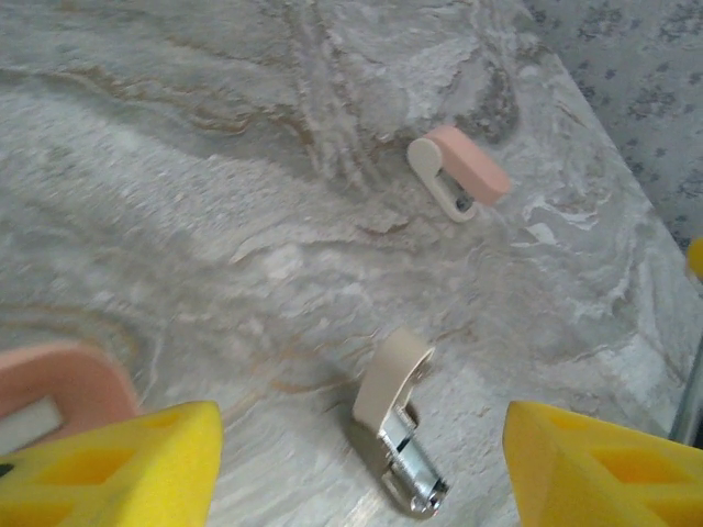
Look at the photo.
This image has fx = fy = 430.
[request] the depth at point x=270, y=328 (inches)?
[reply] 8.2
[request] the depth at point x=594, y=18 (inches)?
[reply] 19.4
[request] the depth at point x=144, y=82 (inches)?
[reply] 8.5
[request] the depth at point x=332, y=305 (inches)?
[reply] 9.0
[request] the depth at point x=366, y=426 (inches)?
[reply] 7.6
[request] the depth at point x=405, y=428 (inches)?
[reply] 8.1
